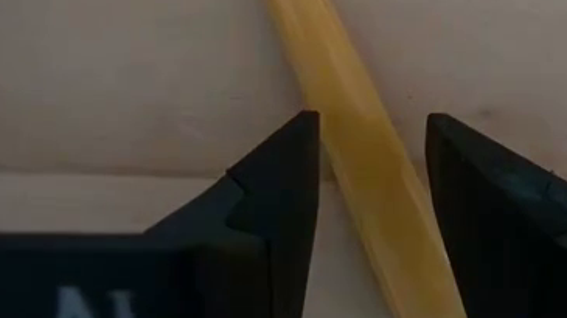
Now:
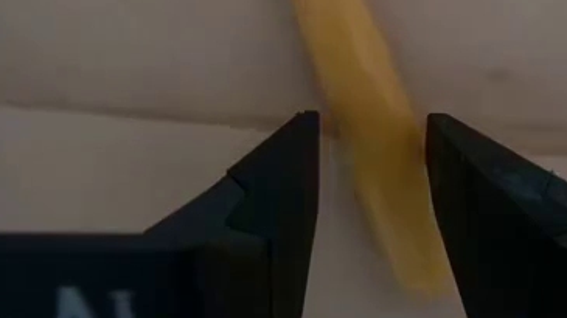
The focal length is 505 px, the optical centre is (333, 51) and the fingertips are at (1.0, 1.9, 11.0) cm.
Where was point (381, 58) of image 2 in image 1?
[369, 92]
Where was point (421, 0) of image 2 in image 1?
[406, 46]
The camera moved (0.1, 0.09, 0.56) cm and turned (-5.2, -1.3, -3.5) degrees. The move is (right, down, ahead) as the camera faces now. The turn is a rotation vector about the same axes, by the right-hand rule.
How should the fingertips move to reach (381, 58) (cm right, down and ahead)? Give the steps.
Same point in image 1: (369, 92)
Lens distortion: small
Corrected for the turn = (369, 92) rotated by (5.2, 1.3, 3.5) degrees = (379, 49)
Disparity in y = 49 - 58 = -9 px, too small to triangulate
Depth: about 11.2 cm
Right of the camera = (x - centre x) * depth / focal length = (381 - 333) * 11.2 / 505 = 1.1 cm
Down from the camera = (y - centre y) * depth / focal length = (58 - 51) * 11.2 / 505 = 0.2 cm
From the fingertips = (right, down, depth) - fingertips = (1.1, 0.2, 11.2) - (1.0, 1.9, 11.0) = (0.1, -1.7, 0.2) cm
Between the fingers? maybe
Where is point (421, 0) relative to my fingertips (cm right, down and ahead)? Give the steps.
Same point in image 1: (406, 46)
Lens distortion: small
Corrected for the turn = (406, 46) rotated by (5.2, 1.3, 3.5) degrees = (420, 5)
Disparity in y = 5 - 0 = 5 px, too small to triangulate
Depth: about 11.8 cm
Right of the camera = (x - centre x) * depth / focal length = (421 - 333) * 11.8 / 505 = 2.1 cm
Down from the camera = (y - centre y) * depth / focal length = (0 - 51) * 11.8 / 505 = -1.2 cm
From the fingertips = (right, down, depth) - fingertips = (2.1, -1.2, 11.8) - (1.0, 1.9, 11.0) = (1.1, -3.1, 0.8) cm
Between the fingers? no
